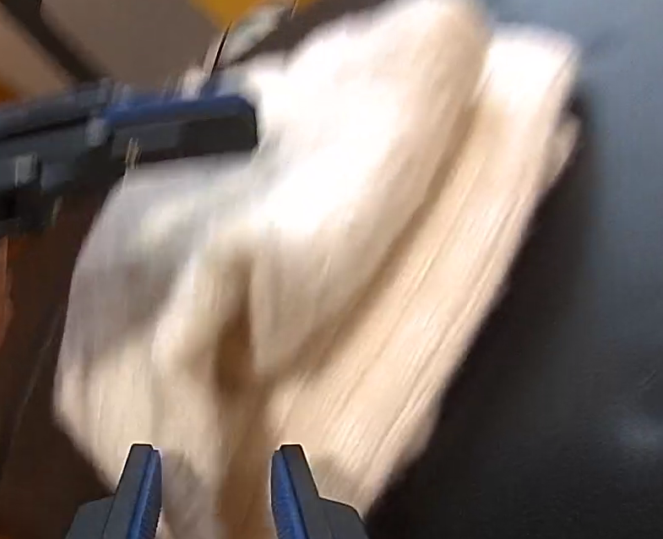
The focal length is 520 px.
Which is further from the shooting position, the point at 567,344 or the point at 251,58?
the point at 251,58

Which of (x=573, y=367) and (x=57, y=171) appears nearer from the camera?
(x=57, y=171)

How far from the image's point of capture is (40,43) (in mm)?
1193

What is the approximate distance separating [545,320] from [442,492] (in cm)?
6.9

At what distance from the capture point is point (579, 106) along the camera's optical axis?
8.36 inches

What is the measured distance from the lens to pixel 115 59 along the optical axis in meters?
1.149

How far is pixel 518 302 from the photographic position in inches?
7.34

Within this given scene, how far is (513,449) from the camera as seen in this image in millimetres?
156

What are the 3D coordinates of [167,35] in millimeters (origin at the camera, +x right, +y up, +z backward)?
(-348, 548, -1067)

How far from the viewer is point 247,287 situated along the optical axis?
0.143 meters

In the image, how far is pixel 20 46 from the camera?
140.0 cm

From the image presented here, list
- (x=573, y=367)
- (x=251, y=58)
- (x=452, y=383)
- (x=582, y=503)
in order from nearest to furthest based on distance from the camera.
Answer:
(x=582, y=503), (x=573, y=367), (x=452, y=383), (x=251, y=58)

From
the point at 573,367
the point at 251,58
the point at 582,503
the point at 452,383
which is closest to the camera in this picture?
the point at 582,503

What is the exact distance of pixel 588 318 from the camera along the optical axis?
16.5cm

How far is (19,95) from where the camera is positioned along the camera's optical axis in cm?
157.7

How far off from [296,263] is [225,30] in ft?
3.454

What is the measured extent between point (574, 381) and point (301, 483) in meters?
0.104

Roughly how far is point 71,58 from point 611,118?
1381mm

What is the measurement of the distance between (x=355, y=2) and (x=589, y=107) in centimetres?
30.2

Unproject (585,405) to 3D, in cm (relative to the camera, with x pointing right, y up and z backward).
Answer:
(8.4, -4.0, -14.9)

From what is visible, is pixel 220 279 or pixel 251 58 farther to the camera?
pixel 251 58

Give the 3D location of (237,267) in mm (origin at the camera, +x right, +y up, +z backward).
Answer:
(-26, 1, -141)

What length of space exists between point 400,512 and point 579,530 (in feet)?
0.216
